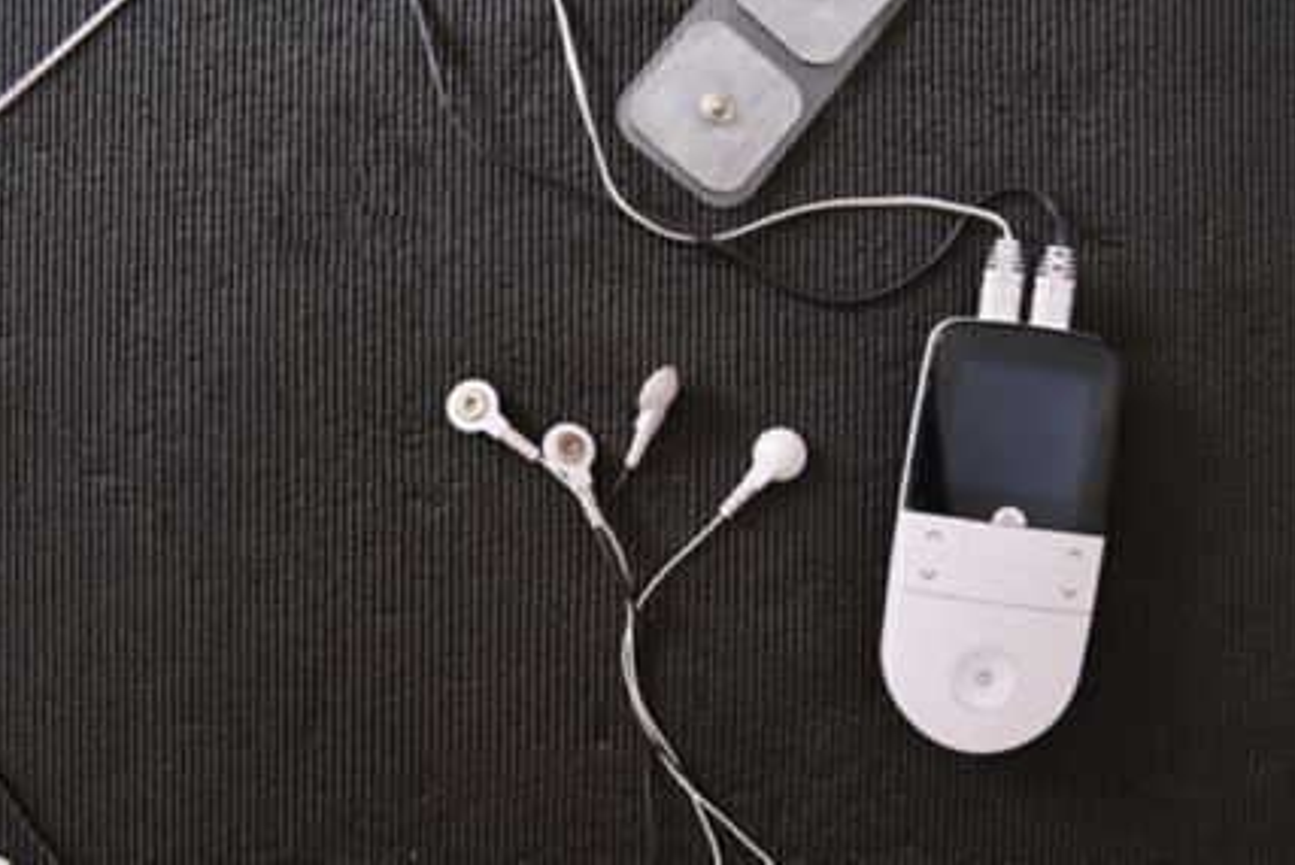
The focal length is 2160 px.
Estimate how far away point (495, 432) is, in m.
0.67
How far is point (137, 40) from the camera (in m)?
0.69
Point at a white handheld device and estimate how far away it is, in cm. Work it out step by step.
Pixel: (999, 532)
Edge pixels: (968, 751), (1029, 326)
Span in the image = sqrt((1029 - 968)^2 + (751 - 326)^2) = 429 px
Real span: about 13.0 cm
Depth = focal length * real span / span in the image = 2160 * 13.0 / 429 = 65.5 cm
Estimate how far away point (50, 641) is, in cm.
68.2
